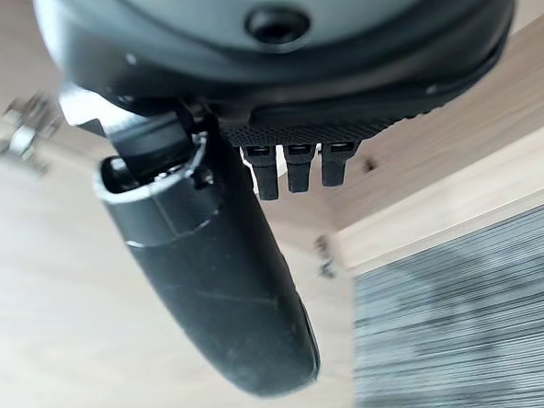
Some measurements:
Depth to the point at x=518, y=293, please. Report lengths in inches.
19.0 in

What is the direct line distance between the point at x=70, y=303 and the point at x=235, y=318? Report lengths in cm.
31.3 cm

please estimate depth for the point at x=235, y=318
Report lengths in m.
0.070 m

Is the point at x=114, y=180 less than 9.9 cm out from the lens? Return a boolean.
true

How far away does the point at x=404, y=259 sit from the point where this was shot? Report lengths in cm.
62.4 cm

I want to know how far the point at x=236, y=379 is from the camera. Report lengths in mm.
80 mm

